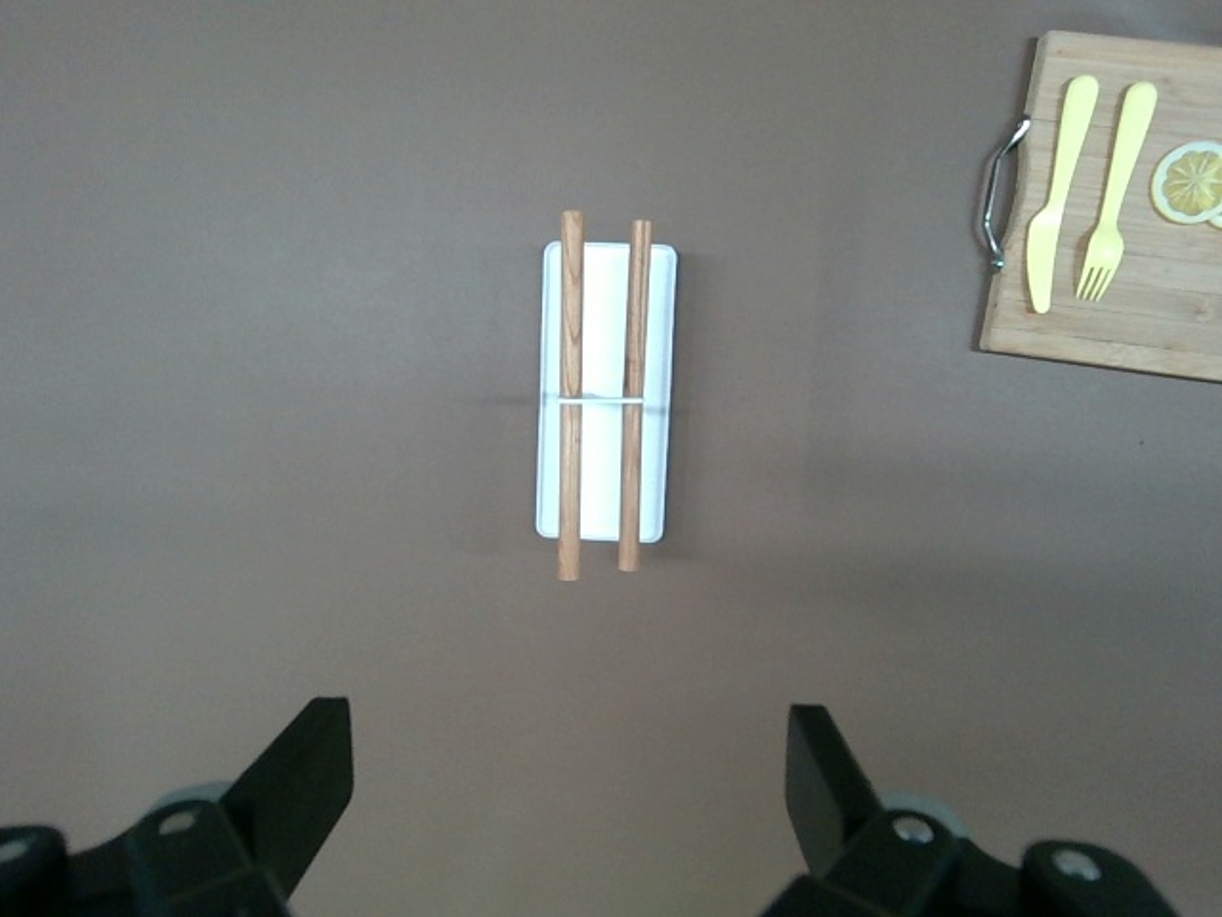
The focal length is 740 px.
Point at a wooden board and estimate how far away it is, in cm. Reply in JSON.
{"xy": [1156, 323], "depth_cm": 57.3}
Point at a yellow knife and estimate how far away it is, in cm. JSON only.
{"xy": [1083, 86], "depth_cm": 55.0}
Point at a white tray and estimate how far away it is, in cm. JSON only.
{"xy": [604, 291], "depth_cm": 58.3}
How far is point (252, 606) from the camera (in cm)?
64.5
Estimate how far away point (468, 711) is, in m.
0.65
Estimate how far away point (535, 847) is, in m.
0.66
